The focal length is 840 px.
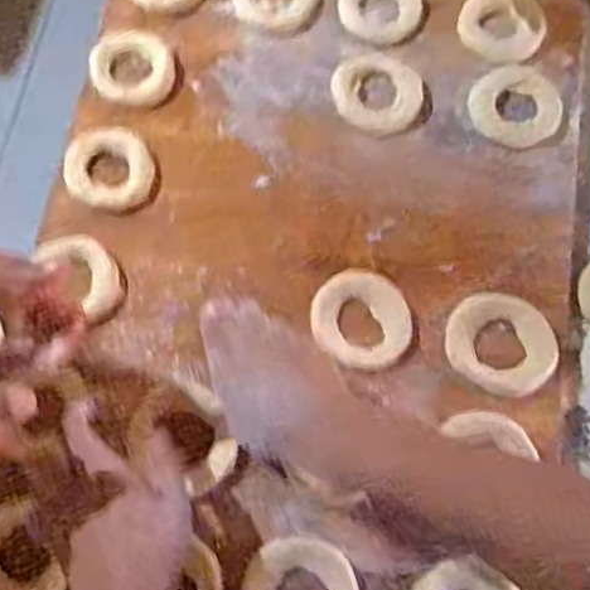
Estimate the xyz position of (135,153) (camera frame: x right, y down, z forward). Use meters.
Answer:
(-0.133, -0.118, 0.703)

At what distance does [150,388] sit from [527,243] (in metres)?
0.33

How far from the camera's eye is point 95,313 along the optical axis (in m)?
0.65

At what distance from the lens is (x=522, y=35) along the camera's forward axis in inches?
29.61

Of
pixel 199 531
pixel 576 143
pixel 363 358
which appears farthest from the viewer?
pixel 576 143

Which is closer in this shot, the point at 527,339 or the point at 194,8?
the point at 527,339

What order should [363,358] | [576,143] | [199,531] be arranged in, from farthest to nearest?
[576,143]
[363,358]
[199,531]

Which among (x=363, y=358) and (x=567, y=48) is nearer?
(x=363, y=358)

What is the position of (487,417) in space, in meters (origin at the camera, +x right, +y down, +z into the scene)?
(0.140, 0.089, 0.614)

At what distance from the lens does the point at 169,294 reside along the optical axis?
665mm

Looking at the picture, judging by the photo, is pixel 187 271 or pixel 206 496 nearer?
pixel 206 496

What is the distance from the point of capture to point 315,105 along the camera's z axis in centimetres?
72.6

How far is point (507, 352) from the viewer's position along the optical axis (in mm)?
649

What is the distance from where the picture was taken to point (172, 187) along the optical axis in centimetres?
70.0

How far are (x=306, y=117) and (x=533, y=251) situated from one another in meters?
0.22

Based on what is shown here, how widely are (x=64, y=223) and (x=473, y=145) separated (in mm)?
346

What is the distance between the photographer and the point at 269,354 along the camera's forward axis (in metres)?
0.58

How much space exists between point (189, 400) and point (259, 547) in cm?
12.2

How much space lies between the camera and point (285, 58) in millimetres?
753

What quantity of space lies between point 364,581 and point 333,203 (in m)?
0.30

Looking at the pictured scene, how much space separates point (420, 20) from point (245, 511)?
451 millimetres

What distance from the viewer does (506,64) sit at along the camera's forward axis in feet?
2.46

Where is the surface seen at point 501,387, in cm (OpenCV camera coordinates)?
(15.6, 7.0, 64.2)
